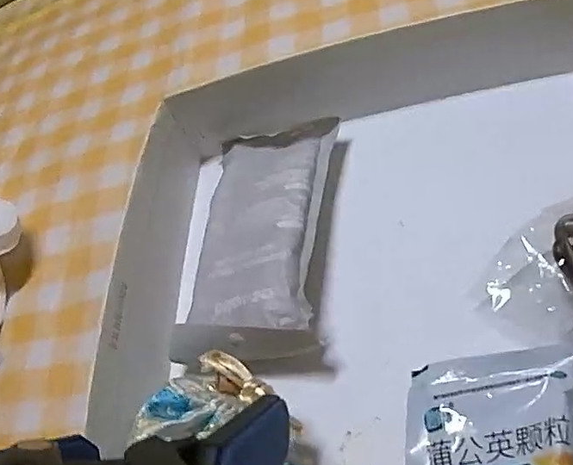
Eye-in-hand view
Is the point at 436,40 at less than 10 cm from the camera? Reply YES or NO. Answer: NO
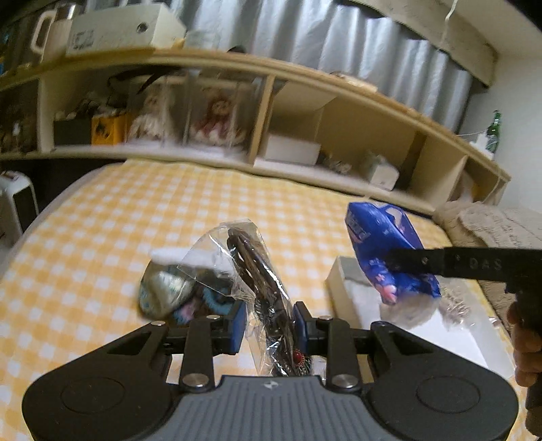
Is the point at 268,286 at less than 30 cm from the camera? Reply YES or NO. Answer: YES
